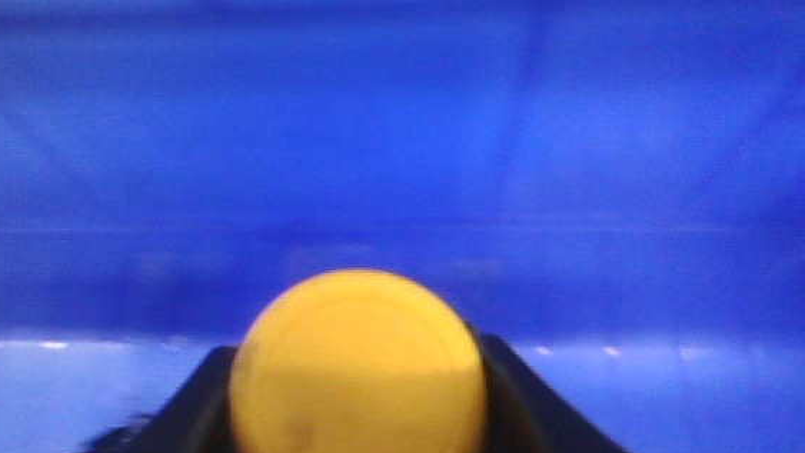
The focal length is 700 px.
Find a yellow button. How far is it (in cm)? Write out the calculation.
Location: (358, 396)
Edge pixels: (230, 405), (485, 405)
Apparent size = 485 - 230 = 255 px
Physical size ≈ 3.5 cm
Depth = focal length * physical size / apparent size = 700 * 3.5 / 255 = 9.6 cm
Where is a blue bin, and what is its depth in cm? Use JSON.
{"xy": [183, 96], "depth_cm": 19.2}
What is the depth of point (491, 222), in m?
0.256
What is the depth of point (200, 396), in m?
0.094
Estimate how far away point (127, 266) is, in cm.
26.7
